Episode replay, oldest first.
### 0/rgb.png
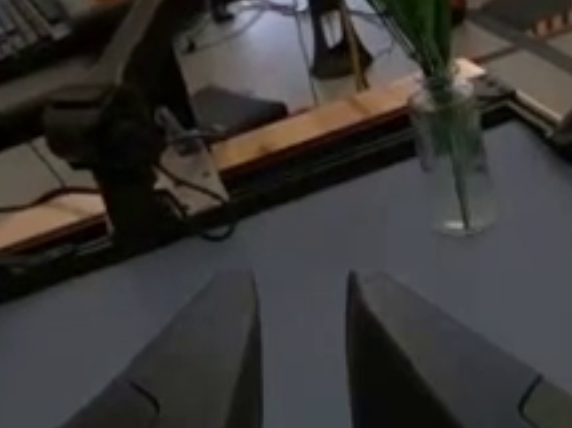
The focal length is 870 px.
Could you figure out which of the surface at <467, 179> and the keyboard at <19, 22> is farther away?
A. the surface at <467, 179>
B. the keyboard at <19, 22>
B.
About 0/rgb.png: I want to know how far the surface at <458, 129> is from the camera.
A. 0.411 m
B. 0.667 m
B.
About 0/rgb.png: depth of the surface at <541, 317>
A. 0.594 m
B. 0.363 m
A.
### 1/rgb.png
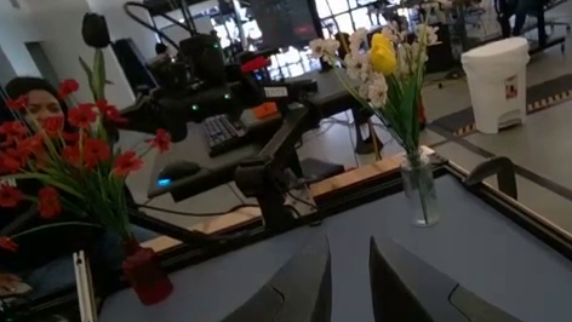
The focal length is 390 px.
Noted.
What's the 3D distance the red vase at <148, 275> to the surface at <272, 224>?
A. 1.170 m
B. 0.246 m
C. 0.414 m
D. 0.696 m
B.
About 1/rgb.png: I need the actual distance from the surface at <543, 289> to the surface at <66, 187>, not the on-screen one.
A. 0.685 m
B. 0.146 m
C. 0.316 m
A.
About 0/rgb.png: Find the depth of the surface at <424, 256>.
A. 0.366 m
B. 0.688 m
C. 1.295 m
B.
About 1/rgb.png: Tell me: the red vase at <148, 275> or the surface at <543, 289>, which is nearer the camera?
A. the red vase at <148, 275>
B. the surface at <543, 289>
B.
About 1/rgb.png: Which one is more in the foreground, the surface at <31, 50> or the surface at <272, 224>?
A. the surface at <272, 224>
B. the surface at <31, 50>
A.
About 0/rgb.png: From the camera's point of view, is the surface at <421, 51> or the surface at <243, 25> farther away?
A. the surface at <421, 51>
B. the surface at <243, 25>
B.
